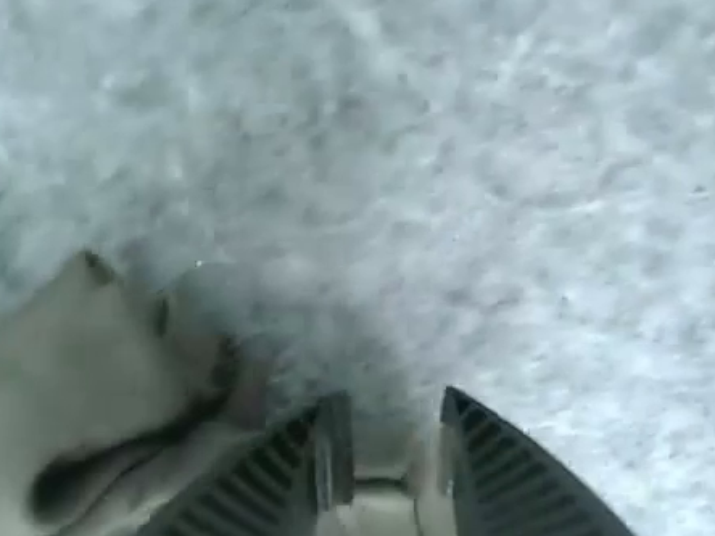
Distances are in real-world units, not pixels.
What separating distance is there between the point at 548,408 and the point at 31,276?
0.122 meters

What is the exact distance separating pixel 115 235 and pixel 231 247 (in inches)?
0.98

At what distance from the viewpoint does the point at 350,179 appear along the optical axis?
0.153m

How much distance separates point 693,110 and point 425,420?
9.0 cm

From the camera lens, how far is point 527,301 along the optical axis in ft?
0.528

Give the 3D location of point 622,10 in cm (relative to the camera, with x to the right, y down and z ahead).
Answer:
(5.0, -4.9, 13.8)

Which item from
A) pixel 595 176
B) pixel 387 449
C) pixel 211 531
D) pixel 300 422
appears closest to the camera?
pixel 211 531

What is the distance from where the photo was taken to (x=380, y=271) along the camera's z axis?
0.160m

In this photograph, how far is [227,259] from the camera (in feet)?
0.529

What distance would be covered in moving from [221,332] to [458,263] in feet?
0.185

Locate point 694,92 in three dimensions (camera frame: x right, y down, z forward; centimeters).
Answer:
(6.7, -3.5, 14.3)

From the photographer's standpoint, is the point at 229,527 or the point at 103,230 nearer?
the point at 229,527

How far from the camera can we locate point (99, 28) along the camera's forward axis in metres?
0.145

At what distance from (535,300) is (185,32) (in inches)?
3.60

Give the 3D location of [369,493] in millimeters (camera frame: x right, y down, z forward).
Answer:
(3, 51, 164)

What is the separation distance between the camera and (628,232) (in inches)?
6.06

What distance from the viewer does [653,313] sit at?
0.160 metres

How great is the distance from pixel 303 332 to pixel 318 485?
0.163ft

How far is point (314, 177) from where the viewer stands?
0.154 meters

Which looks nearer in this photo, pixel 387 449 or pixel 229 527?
pixel 229 527

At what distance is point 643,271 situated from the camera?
0.157 metres

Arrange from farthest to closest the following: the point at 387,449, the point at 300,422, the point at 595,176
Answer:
the point at 387,449 > the point at 595,176 > the point at 300,422
